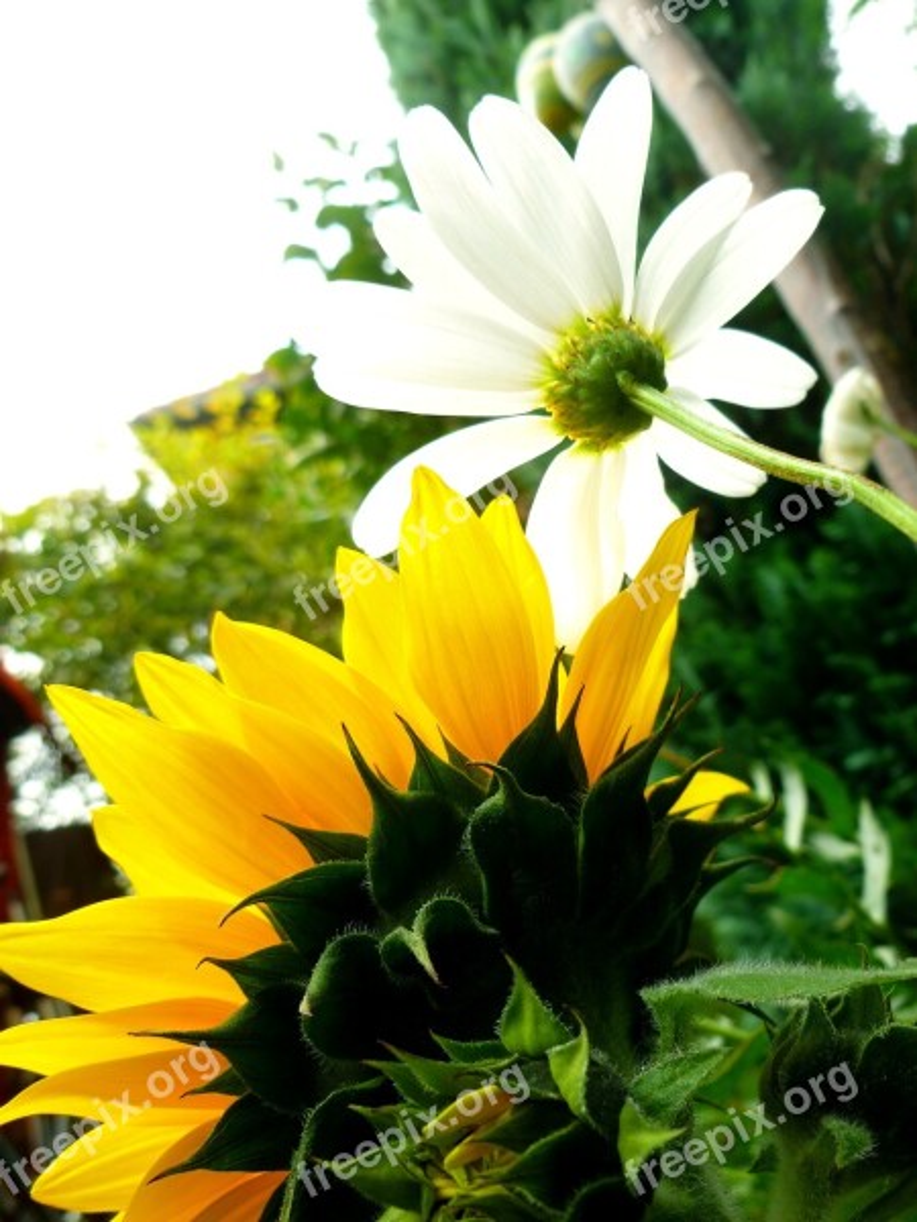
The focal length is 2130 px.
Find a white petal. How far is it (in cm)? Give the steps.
Position in the image: (620, 163)
Opposite edges: (620, 72), (624, 310)
Size in the image = √((624 − 620)² + (310 − 72)²) = 238 px
Physical size ≈ 3.0 cm
Depth = focal length × physical size ÷ size in the image = 2130 × 3.0 ÷ 238 = 26.8 cm
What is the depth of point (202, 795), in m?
0.258
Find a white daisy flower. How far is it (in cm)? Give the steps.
Position in the image: (563, 328)
Opposite edges: (530, 117), (575, 642)
Size in the image = √((575 − 530)² + (642 − 117)²) = 527 px
Physical size ≈ 6.9 cm
Depth = focal length × physical size ÷ size in the image = 2130 × 6.9 ÷ 527 = 27.9 cm
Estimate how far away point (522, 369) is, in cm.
29.0
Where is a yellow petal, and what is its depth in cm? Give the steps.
Position in the image: (467, 624)
Opposite edges: (426, 471), (500, 754)
Size in the image = √((500 − 426)² + (754 − 471)²) = 293 px
Physical size ≈ 3.5 cm
Depth = focal length × physical size ÷ size in the image = 2130 × 3.5 ÷ 293 = 25.4 cm
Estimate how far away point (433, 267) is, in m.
0.281
